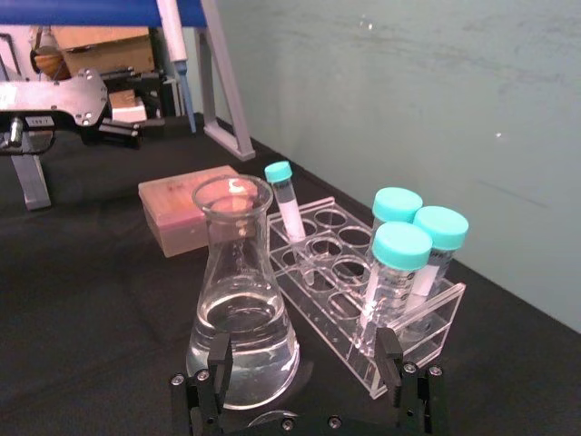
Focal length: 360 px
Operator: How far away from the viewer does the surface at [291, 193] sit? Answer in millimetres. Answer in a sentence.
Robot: The distance between the lens and the surface at [291, 193] is 306 mm.
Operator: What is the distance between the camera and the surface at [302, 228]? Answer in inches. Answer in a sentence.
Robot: The z-distance from the camera to the surface at [302, 228] is 12.6 in.
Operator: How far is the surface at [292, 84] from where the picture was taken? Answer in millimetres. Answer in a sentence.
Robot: The surface at [292, 84] is at a depth of 991 mm.
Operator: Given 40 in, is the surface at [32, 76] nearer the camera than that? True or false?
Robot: false
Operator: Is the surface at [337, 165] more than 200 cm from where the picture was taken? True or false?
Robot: false
